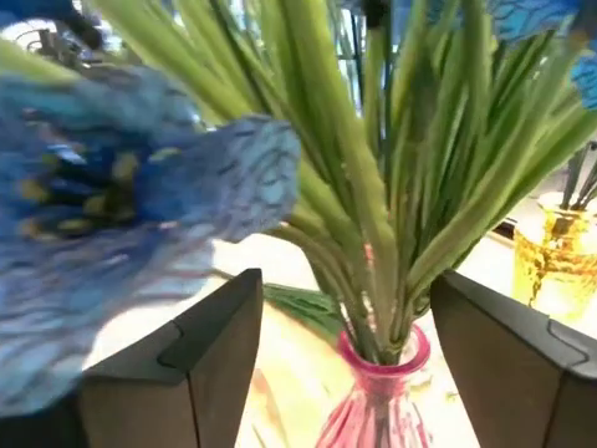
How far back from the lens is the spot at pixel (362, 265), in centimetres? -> In camera coordinates, the spot at pixel (362, 265) has a depth of 11 centimetres.
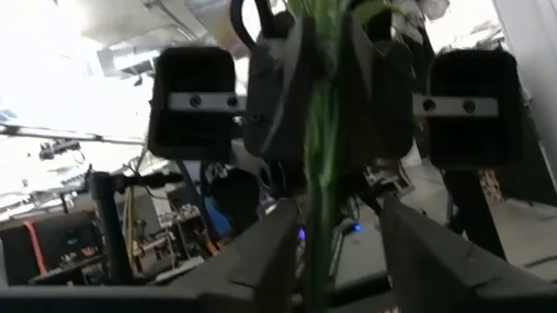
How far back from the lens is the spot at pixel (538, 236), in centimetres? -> In camera coordinates, the spot at pixel (538, 236) has a depth of 292 centimetres.
